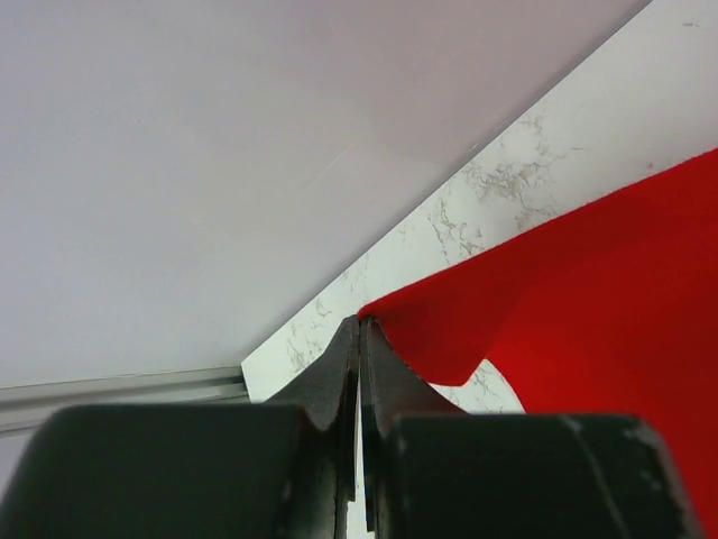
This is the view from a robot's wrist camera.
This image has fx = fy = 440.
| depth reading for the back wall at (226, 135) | 20.2cm |
